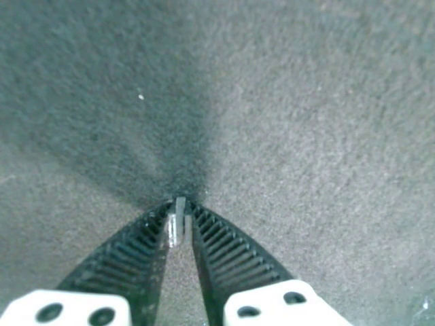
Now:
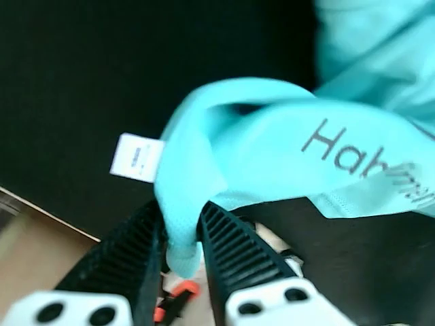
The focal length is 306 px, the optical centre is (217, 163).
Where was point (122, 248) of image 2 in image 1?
on the gripper
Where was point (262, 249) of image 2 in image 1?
on the gripper
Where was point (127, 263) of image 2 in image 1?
on the gripper
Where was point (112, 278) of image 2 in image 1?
on the gripper
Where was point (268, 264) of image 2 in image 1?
on the gripper
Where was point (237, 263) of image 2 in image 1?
on the gripper
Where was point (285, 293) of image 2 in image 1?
on the gripper
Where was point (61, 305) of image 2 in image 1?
on the gripper
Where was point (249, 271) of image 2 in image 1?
on the gripper
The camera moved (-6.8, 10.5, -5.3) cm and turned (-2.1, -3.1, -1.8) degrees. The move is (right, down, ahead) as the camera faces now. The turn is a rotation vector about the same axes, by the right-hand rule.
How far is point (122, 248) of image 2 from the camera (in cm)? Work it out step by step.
Same point in image 1: it moves with the camera, so can't triangulate
Depth by eye ≈ 9.4 cm
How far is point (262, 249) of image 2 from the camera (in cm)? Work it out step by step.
Same point in image 1: it moves with the camera, so can't triangulate
Depth by eye ≈ 9.4 cm
